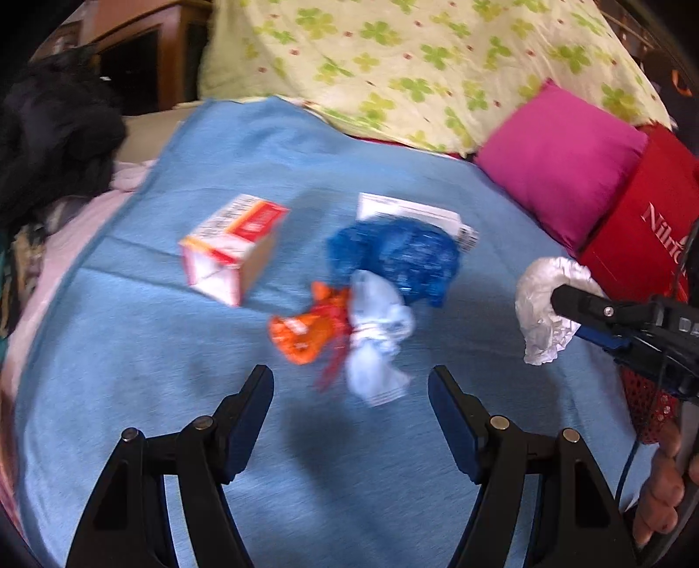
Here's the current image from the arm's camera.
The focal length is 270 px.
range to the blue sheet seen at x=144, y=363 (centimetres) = 14.5
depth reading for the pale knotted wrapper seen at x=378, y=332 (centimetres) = 15.8
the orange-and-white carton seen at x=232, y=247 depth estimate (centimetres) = 16.5
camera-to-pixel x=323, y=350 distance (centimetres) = 18.3
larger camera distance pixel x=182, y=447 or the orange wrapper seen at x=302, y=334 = orange wrapper seen at x=302, y=334
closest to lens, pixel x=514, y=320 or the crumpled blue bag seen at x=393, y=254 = crumpled blue bag seen at x=393, y=254
